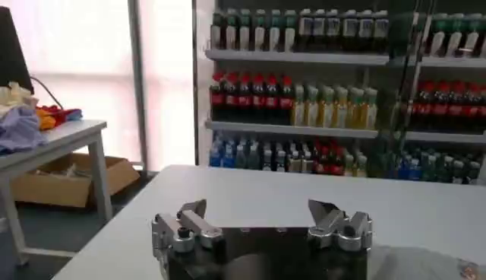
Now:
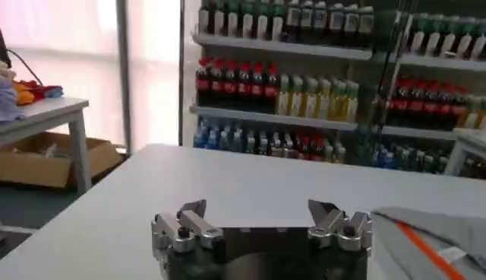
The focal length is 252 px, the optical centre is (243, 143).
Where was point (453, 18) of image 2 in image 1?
[475, 16]
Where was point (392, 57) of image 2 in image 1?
[411, 60]
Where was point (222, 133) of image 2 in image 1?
[238, 147]
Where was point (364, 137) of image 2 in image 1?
[386, 144]
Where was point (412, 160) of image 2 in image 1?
[440, 166]
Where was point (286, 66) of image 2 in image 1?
[300, 76]
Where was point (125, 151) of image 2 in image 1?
[142, 168]
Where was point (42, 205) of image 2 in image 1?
[64, 226]
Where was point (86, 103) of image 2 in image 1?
[104, 124]
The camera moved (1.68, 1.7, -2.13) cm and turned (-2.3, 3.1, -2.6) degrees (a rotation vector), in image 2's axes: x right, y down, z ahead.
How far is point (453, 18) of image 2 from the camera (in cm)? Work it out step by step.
Same point in image 1: (475, 16)
Lens distortion: small
Corrected for the turn = (475, 16) rotated by (2.3, -3.1, 2.6) degrees = (461, 20)
Shift in x = 461 − 453 = 8 px, too small to triangulate
Depth by eye ≈ 119.0 cm
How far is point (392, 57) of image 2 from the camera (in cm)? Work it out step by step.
Same point in image 1: (411, 60)
Lens distortion: small
Corrected for the turn = (411, 60) rotated by (2.3, -3.1, 2.6) degrees = (398, 59)
Shift in x = 398 − 392 = 6 px, too small to triangulate
Depth by eye ≈ 109.6 cm
